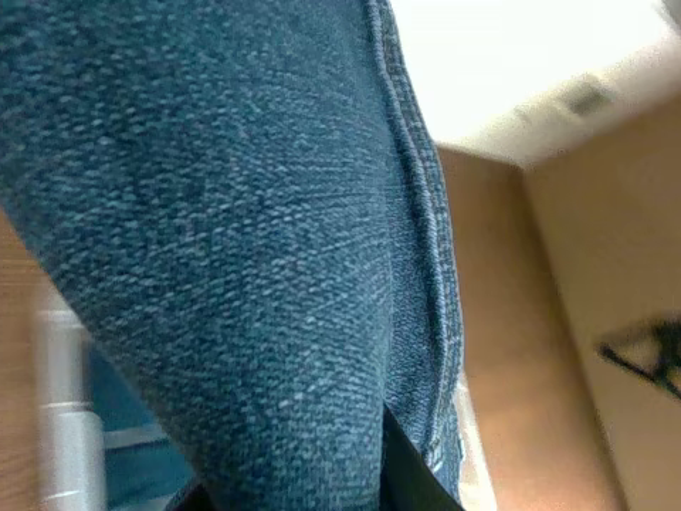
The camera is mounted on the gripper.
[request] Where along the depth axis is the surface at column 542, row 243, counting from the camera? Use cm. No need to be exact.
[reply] 102 centimeters
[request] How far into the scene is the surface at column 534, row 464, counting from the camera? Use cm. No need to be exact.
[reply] 76 centimeters
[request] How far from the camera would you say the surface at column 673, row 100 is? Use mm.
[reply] 843 millimeters
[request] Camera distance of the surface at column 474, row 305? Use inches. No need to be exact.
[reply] 31 inches
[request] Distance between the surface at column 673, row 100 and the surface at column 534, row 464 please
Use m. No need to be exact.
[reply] 0.69 meters
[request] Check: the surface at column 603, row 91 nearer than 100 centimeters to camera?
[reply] yes
